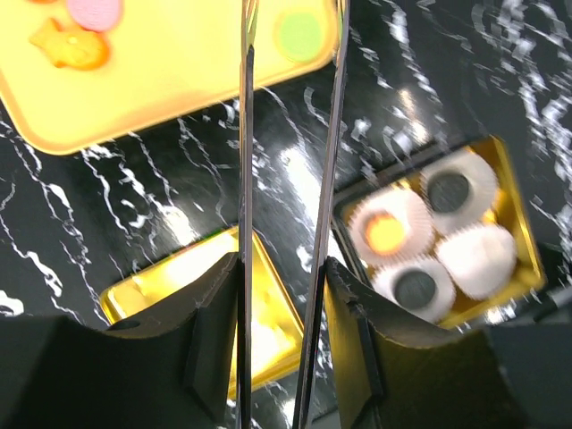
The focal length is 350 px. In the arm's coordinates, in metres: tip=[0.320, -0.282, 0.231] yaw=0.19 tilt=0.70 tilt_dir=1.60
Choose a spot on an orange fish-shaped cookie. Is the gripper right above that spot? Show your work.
Orange fish-shaped cookie: pixel (76, 48)
Going straight down, the gripper lands at: (257, 200)
Offset right in the picture ≈ -0.157 m
Offset up in the picture ≈ 0.136 m
Picture right, in the arm's axes = (cos(yaw), sin(yaw)) = (cos(0.19), sin(0.19)) = (0.982, 0.189)
Picture up, in the arm's axes = (-sin(yaw), cos(yaw)) = (-0.189, 0.982)
Move = offset right × picture right + offset up × picture up = -0.157 × (0.982, 0.189) + 0.136 × (-0.189, 0.982) = (-0.180, 0.104) m
New position = tip + move = (0.320, -0.282) + (-0.180, 0.104) = (0.140, -0.178) m
Distance to move = √((-0.180)² + 0.104²) = 0.208 m
Lined up (within 0.02 m)? 0.208 ≥ 0.02, so no
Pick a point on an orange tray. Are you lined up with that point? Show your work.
Orange tray: pixel (173, 63)
Going straight down, the gripper lands at: (257, 200)
Offset right in the picture ≈ -0.079 m
Offset up in the picture ≈ 0.131 m
Picture right, in the arm's axes = (cos(yaw), sin(yaw)) = (cos(0.19), sin(0.19)) = (0.982, 0.189)
Picture up, in the arm's axes = (-sin(yaw), cos(yaw)) = (-0.189, 0.982)
Move = offset right × picture right + offset up × picture up = -0.079 × (0.982, 0.189) + 0.131 × (-0.189, 0.982) = (-0.102, 0.114) m
New position = tip + move = (0.320, -0.282) + (-0.102, 0.114) = (0.218, -0.168) m
Distance to move = √((-0.102)² + 0.114²) = 0.153 m
Lined up (within 0.02 m)? 0.153 ≥ 0.02, so no
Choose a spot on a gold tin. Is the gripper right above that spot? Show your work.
Gold tin: pixel (507, 214)
Going straight down, the gripper lands at: (257, 200)
Offset right in the picture ≈ 0.260 m
Offset up in the picture ≈ -0.011 m
Picture right, in the arm's axes = (cos(yaw), sin(yaw)) = (cos(0.19), sin(0.19)) = (0.982, 0.189)
Picture up, in the arm's axes = (-sin(yaw), cos(yaw)) = (-0.189, 0.982)
Move = offset right × picture right + offset up × picture up = 0.260 × (0.982, 0.189) + (-0.011) × (-0.189, 0.982) = (0.257, 0.038) m
New position = tip + move = (0.320, -0.282) + (0.257, 0.038) = (0.577, -0.244) m
Distance to move = √(0.257² + 0.038²) = 0.260 m
Lined up (within 0.02 m)? 0.260 ≥ 0.02, so no
